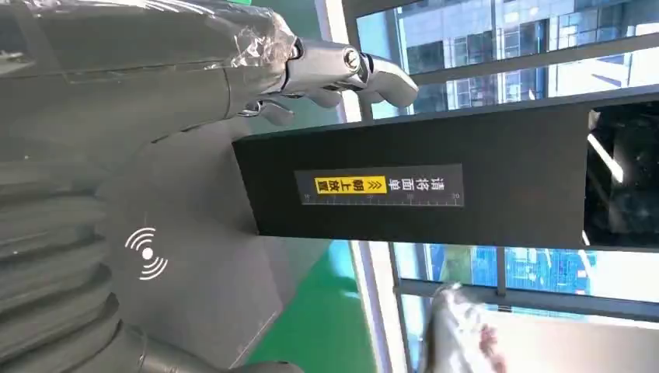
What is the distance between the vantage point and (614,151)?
0.286 m

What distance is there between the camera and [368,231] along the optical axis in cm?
42.9

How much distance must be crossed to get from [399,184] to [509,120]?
0.131 m

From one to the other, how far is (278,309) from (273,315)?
0.015m

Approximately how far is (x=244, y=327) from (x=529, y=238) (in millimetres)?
395

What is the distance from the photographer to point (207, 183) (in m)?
0.433

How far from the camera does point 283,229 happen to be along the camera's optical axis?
49.5 centimetres

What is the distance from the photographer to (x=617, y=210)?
30.2 centimetres

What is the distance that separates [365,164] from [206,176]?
20.7cm

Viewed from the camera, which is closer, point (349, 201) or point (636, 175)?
point (636, 175)

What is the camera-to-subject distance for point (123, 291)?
1.078ft

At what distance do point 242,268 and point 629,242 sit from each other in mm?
454

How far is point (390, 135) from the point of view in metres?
0.370

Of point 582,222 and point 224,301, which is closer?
point 582,222

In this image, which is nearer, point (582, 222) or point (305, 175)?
point (582, 222)

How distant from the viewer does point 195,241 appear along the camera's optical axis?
16.23 inches

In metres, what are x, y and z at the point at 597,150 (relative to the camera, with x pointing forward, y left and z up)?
(0.291, -0.233, 0.033)

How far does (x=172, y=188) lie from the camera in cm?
38.3

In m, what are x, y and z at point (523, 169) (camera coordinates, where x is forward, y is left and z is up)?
(0.322, -0.184, 0.018)

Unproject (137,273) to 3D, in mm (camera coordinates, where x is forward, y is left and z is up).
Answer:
(342, 205, -89)

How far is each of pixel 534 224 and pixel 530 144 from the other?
0.086 metres
